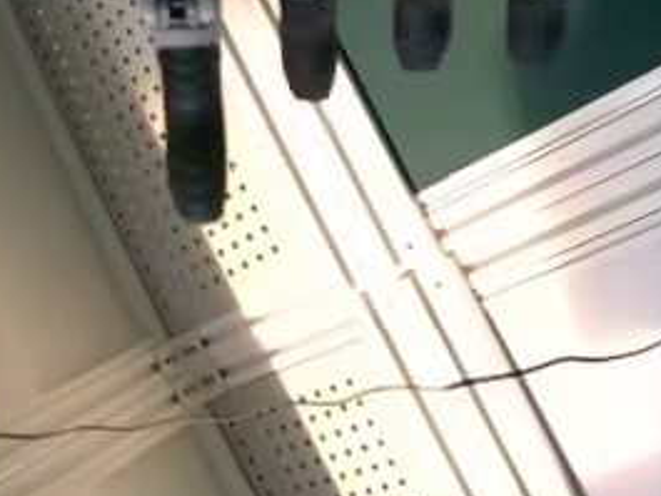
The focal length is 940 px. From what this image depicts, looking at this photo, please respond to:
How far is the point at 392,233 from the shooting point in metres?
0.868

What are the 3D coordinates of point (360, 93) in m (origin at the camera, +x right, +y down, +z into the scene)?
(0.027, -0.141, 0.848)

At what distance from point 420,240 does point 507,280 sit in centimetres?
8.8

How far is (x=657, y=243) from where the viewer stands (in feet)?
2.401

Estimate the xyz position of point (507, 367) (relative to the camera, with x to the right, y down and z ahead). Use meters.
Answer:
(0.160, 0.111, 0.843)

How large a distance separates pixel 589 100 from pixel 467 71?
0.113 m

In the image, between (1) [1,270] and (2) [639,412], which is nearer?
(2) [639,412]

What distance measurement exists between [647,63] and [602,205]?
12.5 centimetres

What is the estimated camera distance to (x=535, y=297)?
32.05 inches

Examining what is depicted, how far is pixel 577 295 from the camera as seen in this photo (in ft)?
2.588

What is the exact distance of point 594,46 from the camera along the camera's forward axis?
70.7 centimetres

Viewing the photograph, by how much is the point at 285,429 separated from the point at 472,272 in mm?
309

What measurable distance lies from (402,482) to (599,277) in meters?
0.317

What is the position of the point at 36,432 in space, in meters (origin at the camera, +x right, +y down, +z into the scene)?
(-0.296, 0.191, 0.921)

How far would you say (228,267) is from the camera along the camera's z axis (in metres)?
1.005

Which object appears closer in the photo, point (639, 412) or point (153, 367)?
point (639, 412)

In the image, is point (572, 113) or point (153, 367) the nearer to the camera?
point (572, 113)

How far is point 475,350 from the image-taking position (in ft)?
2.799

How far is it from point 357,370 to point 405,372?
5.6 centimetres

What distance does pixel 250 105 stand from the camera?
0.922 meters

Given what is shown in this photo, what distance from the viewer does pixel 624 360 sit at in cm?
77.6
